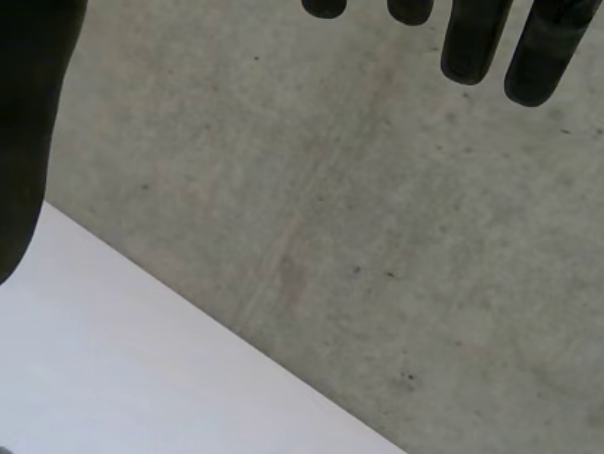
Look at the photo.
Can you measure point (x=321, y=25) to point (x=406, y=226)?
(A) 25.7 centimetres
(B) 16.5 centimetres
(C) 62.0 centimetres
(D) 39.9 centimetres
(A) 25.7 centimetres
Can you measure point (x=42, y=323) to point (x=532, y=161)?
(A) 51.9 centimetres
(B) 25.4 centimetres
(A) 51.9 centimetres
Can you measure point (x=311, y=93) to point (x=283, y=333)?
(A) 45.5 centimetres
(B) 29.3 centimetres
(B) 29.3 centimetres
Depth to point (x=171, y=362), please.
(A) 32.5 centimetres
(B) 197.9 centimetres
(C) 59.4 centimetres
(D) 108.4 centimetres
(C) 59.4 centimetres
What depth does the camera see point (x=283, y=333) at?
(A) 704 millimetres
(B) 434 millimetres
(A) 704 millimetres
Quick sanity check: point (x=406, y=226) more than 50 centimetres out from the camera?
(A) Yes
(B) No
(A) Yes
